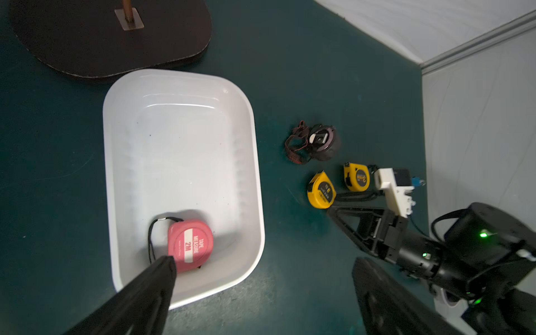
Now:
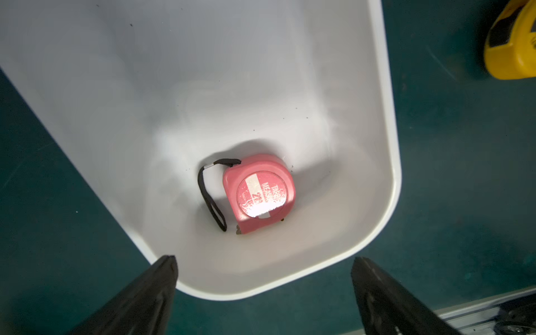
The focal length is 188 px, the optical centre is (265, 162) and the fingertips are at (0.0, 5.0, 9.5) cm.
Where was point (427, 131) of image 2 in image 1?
[288, 227]
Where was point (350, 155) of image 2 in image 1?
[246, 229]
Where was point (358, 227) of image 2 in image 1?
[238, 271]
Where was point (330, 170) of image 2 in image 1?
[235, 239]
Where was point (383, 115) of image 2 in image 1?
[258, 207]
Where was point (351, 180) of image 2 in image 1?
[245, 246]
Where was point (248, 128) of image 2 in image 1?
[193, 201]
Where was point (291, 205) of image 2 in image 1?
[207, 256]
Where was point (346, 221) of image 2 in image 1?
[234, 269]
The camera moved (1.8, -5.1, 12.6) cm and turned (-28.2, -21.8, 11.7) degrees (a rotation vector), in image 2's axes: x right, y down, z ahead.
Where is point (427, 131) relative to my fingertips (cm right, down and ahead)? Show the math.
Match in image 1: (288, 227)
Lens distortion: small
Corrected for the turn = (288, 227) rotated by (28.2, 21.8, -11.7) degrees = (371, 119)
Disparity in x = 371 − 427 = -56 px
Pixels from centre = 371 − 265 = 106 px
Depth = (focal length × move right − pixels from centre × move ahead) / disparity = (188 × 1.8 − 106 × 12.6) / (-56) = (338.4 − 1335.6) / (-56) = -997.2 / (-56) = 17.8 cm
Right of the camera ≈ 15.4 cm
Down from the camera ≈ -2.8 cm
Offset = (right, down, depth) − fingertips = (15.4, -2.8, 17.8) − (0.0, 5.0, 9.5) = (15.4, -7.8, 8.3) cm
Between the fingers? no
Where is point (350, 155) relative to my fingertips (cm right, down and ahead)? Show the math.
Match in image 1: (246, 229)
Lens distortion: small, but non-square pixels can throw off triangulation
Depth by eye ≈ 14.6 cm
Right of the camera = (x − centre x) × depth / focal length = (350 − 265) × 14.6 / 188 = 6.6 cm
Down from the camera = (y − centre y) × depth / focal length = (155 − 162) × 14.6 / 188 = -0.5 cm
Offset = (right, down, depth) − fingertips = (6.6, -0.5, 14.6) − (0.0, 5.0, 9.5) = (6.6, -5.5, 5.1) cm
Between the fingers? no
